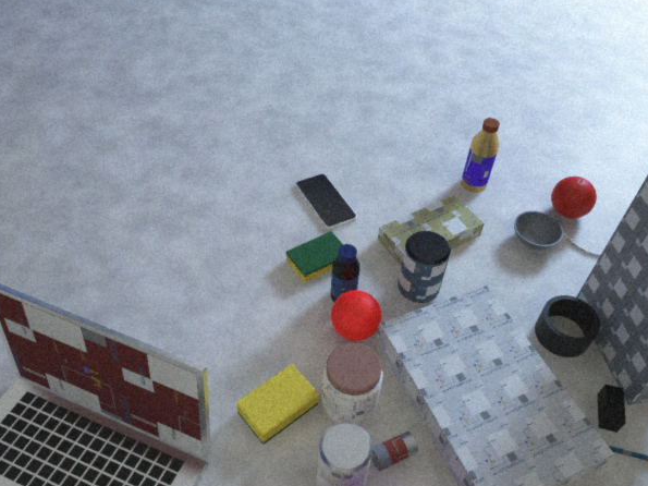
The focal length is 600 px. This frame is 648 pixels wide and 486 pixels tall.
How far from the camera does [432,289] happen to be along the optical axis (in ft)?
3.27

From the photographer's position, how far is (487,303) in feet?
3.15

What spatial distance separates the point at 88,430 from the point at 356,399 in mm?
379

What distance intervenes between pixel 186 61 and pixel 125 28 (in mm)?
228

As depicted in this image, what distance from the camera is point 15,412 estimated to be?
2.810ft

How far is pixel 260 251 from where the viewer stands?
109.3cm

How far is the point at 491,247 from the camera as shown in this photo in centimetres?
111.7

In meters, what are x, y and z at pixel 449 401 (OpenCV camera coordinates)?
(0.179, 0.227, 0.840)

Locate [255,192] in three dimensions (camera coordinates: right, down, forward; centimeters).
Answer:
(-13.5, -10.0, 119.7)

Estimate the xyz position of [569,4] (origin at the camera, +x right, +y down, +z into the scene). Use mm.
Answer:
(736, -712, 1792)

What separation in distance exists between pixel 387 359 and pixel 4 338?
55.3 centimetres

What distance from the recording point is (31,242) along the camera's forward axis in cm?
108.9

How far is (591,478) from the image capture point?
32.46 inches

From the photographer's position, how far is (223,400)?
0.89 m

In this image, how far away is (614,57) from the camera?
1601 mm
